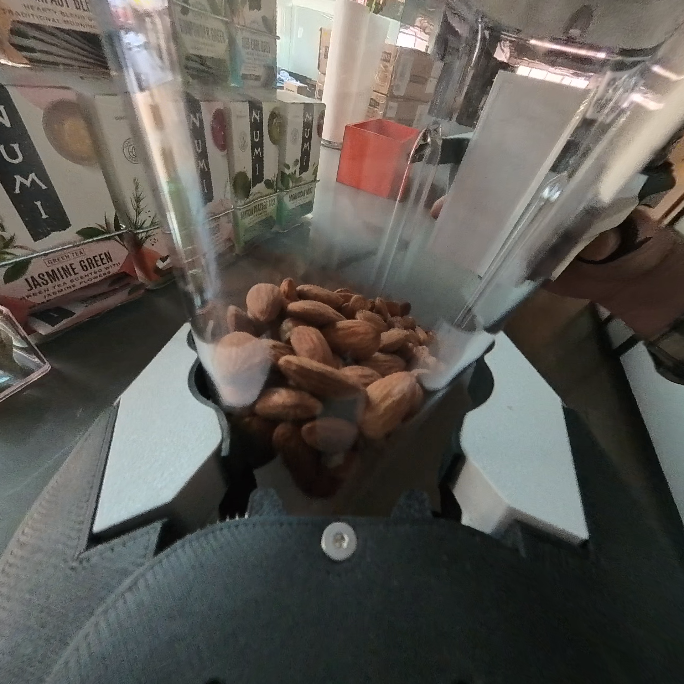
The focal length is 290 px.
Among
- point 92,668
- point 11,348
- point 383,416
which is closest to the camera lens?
point 92,668

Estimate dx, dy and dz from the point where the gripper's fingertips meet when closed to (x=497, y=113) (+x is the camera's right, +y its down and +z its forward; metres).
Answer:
(0.041, -0.045, -0.075)

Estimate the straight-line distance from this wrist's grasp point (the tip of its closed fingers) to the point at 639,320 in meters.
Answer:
0.258

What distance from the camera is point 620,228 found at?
0.584ft

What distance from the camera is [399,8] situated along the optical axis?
0.070m

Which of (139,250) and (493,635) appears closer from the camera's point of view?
(493,635)

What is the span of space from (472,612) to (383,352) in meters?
0.084

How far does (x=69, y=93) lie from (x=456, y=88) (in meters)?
0.215

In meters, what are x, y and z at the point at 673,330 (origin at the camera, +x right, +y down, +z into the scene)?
(0.256, -0.009, 0.222)

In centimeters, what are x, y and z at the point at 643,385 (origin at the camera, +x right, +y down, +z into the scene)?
(199.5, 29.1, 189.8)

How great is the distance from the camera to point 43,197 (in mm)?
172

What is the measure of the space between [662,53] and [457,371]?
0.072 m

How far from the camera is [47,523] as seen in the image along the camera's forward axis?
0.055 m

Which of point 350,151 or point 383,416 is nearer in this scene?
point 350,151

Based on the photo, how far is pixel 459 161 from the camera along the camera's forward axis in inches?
3.66

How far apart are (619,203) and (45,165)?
31.8 cm

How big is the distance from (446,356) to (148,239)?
26.3 cm

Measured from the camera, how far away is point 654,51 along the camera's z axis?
4.2 cm

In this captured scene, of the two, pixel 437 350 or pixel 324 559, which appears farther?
pixel 437 350

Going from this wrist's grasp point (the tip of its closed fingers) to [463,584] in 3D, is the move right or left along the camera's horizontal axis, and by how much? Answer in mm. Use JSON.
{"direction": "right", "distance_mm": 19}

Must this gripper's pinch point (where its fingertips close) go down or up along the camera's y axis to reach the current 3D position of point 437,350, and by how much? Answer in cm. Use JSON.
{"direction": "down", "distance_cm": 1.8}

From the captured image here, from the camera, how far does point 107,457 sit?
67 millimetres

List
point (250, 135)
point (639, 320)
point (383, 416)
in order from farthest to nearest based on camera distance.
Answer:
point (639, 320), point (250, 135), point (383, 416)

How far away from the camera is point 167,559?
47mm

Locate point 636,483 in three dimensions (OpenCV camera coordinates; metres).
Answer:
(1.563, 0.750, 1.523)

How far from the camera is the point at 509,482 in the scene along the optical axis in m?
0.062
